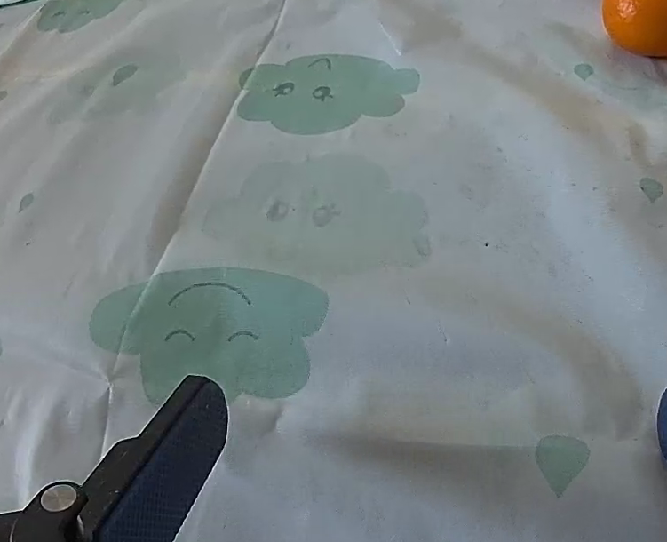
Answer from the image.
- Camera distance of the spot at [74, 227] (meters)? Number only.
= 0.176
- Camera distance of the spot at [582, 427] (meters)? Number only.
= 0.111
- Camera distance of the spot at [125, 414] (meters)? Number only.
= 0.137
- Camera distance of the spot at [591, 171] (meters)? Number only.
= 0.146
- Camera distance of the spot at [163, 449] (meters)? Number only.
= 0.092
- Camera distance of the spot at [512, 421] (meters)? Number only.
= 0.116
